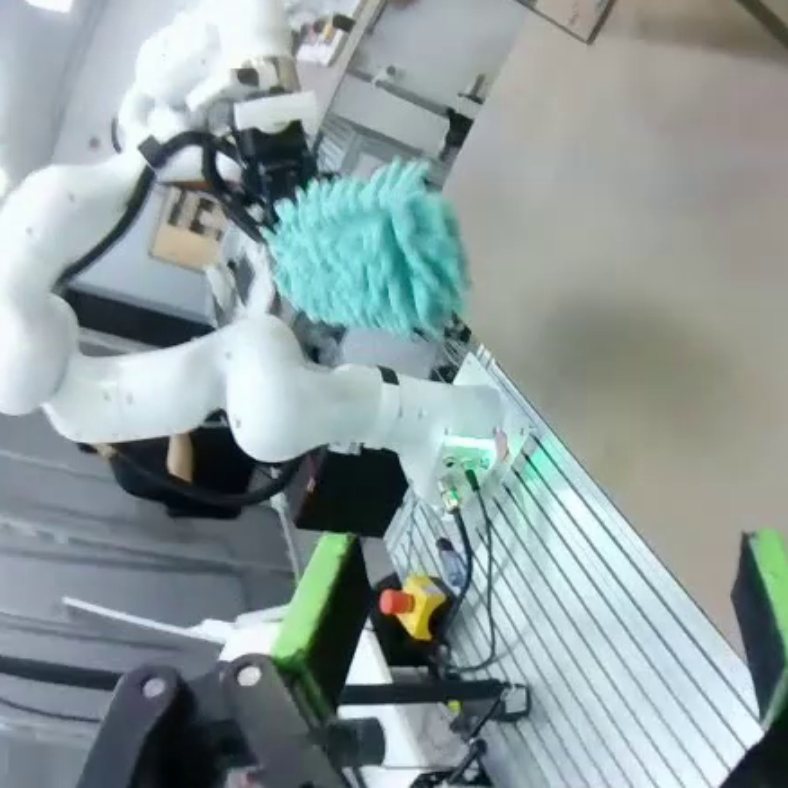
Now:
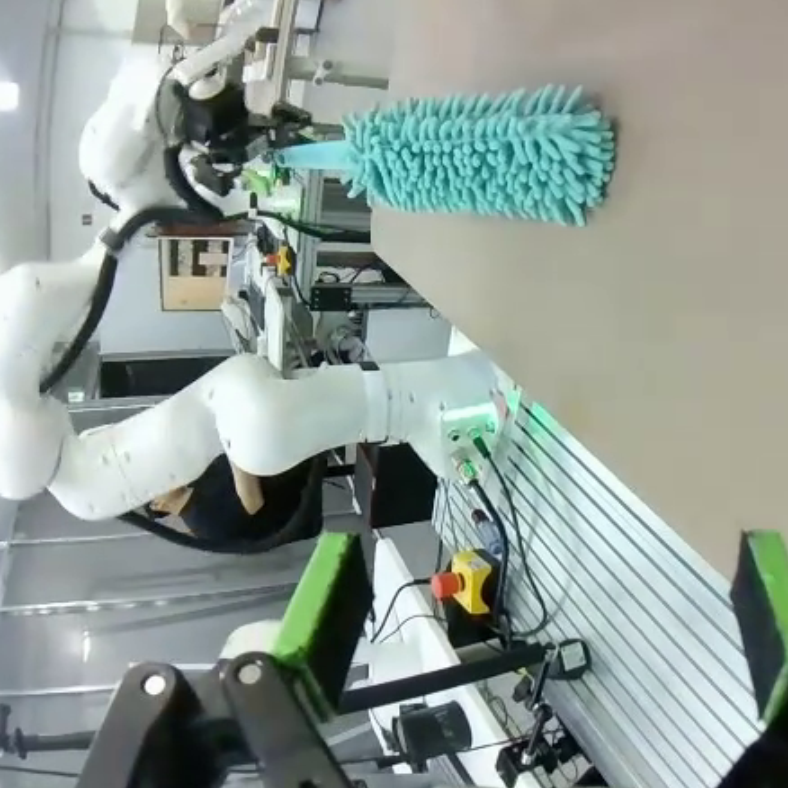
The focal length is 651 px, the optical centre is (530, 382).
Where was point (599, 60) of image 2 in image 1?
[724, 165]
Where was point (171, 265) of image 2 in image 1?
[172, 214]
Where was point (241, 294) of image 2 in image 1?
[231, 263]
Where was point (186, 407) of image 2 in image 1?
[200, 362]
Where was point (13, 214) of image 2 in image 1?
[29, 113]
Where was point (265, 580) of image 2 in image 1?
[169, 547]
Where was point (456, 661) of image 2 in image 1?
[388, 679]
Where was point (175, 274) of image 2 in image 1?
[172, 223]
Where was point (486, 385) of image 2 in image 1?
[491, 423]
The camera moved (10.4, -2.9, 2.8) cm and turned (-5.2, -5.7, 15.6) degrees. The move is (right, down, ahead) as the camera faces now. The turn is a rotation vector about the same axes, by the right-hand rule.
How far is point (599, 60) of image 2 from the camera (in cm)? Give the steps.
In image 1: (724, 165)
Lens distortion: too large to triangulate
Estimated depth ≈ 47.7 cm
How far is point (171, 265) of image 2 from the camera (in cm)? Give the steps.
In image 1: (172, 214)
Lens distortion: too large to triangulate
Estimated depth ≈ 276.3 cm
